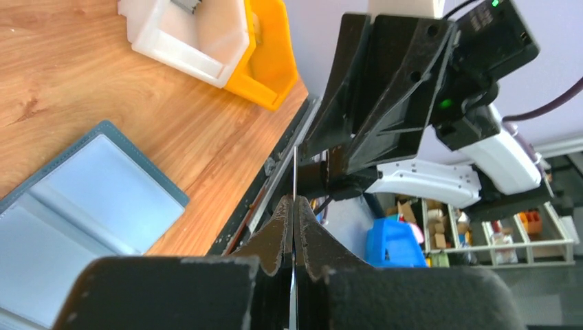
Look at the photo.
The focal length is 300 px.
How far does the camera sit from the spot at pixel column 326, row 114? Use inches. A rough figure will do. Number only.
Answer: 9
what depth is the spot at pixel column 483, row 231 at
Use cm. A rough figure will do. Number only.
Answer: 429
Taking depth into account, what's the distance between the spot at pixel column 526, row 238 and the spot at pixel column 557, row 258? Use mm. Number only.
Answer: 437
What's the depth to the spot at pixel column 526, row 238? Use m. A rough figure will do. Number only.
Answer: 3.99
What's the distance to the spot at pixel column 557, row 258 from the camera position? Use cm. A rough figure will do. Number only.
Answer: 394
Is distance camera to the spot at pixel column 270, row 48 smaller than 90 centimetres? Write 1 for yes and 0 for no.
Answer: 1
